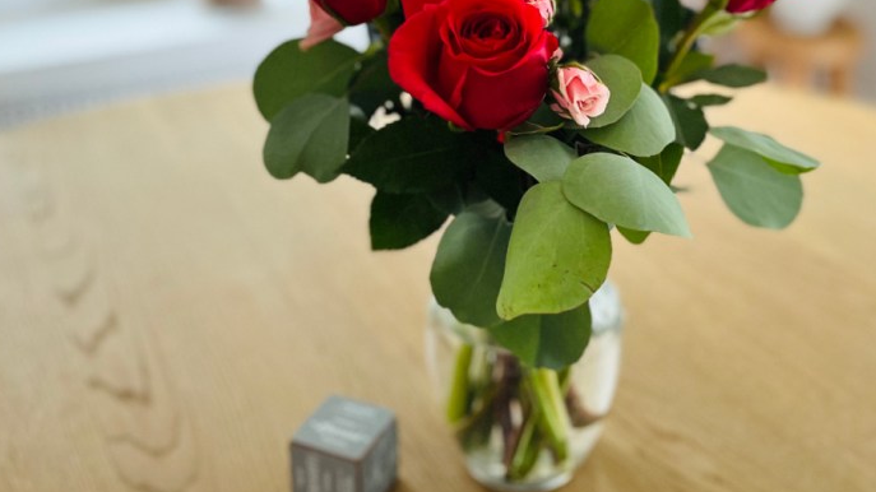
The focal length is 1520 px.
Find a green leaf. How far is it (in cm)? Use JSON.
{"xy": [552, 255], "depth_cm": 74.7}
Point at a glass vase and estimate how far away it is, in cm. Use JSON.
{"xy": [524, 400], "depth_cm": 92.9}
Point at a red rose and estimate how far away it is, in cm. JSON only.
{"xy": [471, 50], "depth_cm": 73.3}
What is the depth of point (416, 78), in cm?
73.8
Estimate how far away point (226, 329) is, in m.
1.11
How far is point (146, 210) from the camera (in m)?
1.28
